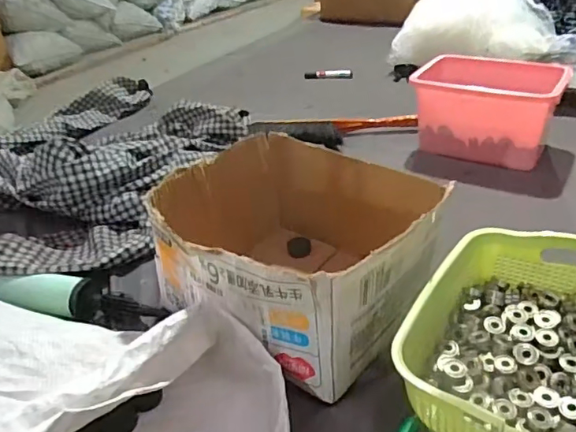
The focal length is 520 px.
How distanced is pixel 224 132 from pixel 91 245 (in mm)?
343

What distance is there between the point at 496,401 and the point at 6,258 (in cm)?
61.9

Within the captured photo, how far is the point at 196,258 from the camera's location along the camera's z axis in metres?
0.522

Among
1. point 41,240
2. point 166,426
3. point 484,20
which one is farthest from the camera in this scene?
point 484,20

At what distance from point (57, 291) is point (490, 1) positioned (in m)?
1.267

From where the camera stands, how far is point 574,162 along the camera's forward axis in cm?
93.8

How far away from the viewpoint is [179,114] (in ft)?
3.423

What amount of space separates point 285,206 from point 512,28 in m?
0.958

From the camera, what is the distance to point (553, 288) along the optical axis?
0.565m

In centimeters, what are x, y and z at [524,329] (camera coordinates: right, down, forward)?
(24.2, 11.7, 51.9)

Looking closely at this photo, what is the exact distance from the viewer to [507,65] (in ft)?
3.276

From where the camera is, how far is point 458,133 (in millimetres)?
954

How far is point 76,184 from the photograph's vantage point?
82.3cm

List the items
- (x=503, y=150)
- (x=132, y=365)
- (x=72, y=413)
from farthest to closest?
(x=503, y=150) > (x=132, y=365) > (x=72, y=413)

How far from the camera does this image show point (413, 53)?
1.419 m

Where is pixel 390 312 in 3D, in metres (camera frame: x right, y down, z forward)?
(0.110, 0.104, 0.555)

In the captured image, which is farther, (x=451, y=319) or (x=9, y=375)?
(x=451, y=319)

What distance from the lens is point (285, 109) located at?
130.7 cm

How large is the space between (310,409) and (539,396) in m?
0.215

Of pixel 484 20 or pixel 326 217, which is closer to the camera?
pixel 326 217

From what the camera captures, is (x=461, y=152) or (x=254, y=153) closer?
(x=254, y=153)

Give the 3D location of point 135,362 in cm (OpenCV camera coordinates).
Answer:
(-12.8, 12.3, 45.3)

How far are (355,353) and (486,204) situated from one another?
0.448 metres
